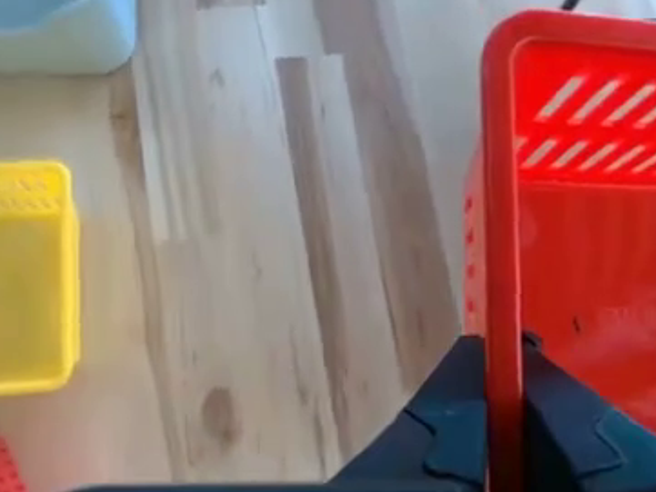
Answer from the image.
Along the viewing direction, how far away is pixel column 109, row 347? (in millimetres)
367 mm

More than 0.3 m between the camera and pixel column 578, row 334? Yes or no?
No

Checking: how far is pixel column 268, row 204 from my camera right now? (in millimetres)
388 mm

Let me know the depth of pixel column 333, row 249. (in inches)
15.1 in

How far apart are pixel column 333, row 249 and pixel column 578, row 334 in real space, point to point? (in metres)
0.251 m

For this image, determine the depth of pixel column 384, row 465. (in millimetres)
60 mm

